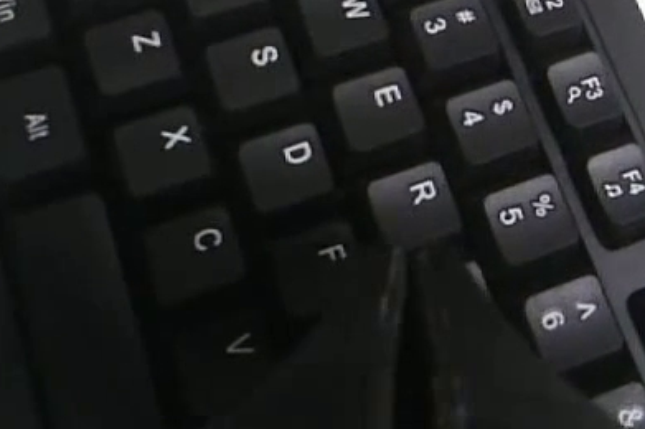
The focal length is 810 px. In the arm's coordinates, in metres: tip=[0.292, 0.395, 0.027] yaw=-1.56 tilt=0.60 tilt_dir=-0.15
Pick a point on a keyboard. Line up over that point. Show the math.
Keyboard: pixel (238, 23)
Going straight down, the gripper lands at: (391, 341)
Error right in the image ~ -0.029 m
Error up in the image ~ 0.057 m
Image right, in the arm's axes = (cos(yaw), sin(yaw)) = (cos(-1.56), sin(-1.56)) = (0.011, -1.000)
Image up, in the arm's axes = (-sin(yaw), cos(yaw)) = (1.000, 0.011)
Move = error right * image right + error up * image up = -0.029 * (0.011, -1.000) + 0.057 * (1.000, 0.011) = (0.057, 0.030) m
Target = tip + move = (0.292, 0.395) + (0.057, 0.030) = (0.349, 0.425) m
Length of the move = sqrt(0.057**2 + 0.030**2) = 0.064 m
Already lined up (within 0.02 m)? 0.064 >= 0.02, so no
